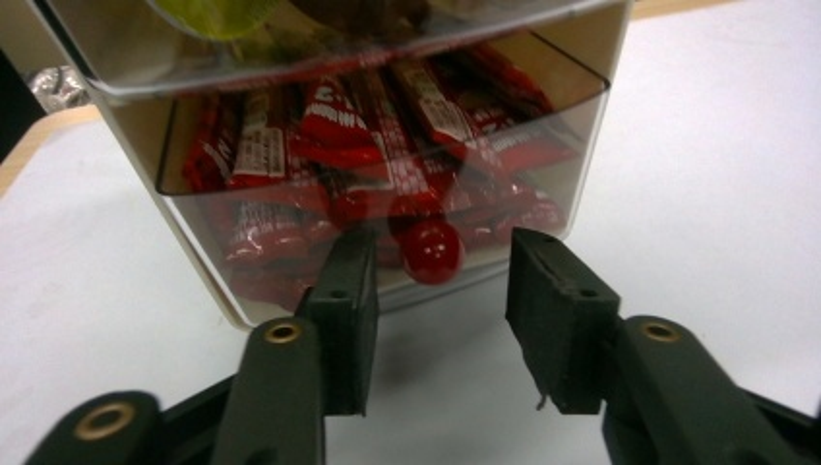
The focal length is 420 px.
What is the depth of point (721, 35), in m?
0.317
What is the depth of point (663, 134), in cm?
23.5
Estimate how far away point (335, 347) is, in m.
0.073
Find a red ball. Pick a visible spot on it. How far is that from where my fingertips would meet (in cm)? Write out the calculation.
Where the fingertips would meet: pixel (446, 260), depth ≈ 11.4 cm
Red ball: pixel (432, 241), depth ≈ 10.9 cm
Ahead = object depth - fingertip depth = 10.9 - 11.4 = -0.5 cm
Right of the fingertips ≈ -0.4 cm
Down from the fingertips ≈ -0.5 cm
Distance = √(ahead² + right² + down²) = √((-0.5)² + (-0.4)² + (-0.5)²) = 0.8 cm
